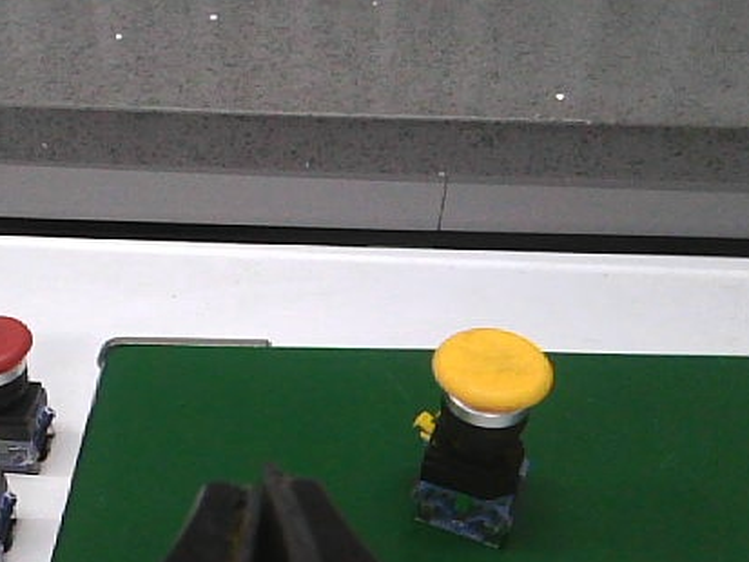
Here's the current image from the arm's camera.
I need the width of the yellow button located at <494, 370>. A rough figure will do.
approximately 4 centimeters

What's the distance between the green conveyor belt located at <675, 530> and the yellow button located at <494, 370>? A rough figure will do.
approximately 10 centimeters

